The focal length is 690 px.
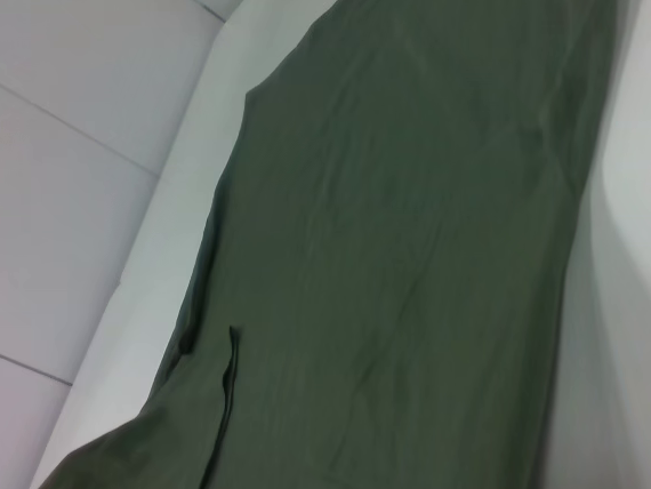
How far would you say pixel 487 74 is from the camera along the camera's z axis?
1.430ft

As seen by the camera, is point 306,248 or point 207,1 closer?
point 306,248

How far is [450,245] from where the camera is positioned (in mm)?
383

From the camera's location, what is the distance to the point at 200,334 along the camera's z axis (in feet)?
2.071

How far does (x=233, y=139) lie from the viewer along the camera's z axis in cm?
89.4

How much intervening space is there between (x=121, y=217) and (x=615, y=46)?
0.930 metres

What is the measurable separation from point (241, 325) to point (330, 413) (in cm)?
18.7

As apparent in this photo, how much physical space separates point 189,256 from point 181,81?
59.7 cm

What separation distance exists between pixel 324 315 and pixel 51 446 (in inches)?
25.16

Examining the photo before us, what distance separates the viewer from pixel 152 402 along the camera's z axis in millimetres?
634

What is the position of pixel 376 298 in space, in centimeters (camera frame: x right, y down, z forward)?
(3.1, 3.3, 41.6)

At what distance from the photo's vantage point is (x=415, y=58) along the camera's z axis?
21.02 inches

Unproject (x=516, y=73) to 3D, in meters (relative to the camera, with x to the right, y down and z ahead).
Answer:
(0.112, -0.100, 0.410)

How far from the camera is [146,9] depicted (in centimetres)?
129.5

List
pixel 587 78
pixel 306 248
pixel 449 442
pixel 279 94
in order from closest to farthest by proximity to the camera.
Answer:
1. pixel 449 442
2. pixel 587 78
3. pixel 306 248
4. pixel 279 94

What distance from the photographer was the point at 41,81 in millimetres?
1131

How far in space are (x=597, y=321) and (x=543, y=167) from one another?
0.313ft

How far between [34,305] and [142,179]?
288 mm

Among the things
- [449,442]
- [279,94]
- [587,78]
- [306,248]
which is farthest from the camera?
[279,94]

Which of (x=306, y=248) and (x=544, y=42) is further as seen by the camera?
(x=306, y=248)

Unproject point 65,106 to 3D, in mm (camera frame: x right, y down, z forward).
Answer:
(-425, -225, 1146)

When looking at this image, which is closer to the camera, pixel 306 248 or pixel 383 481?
pixel 383 481

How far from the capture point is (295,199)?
60.7cm
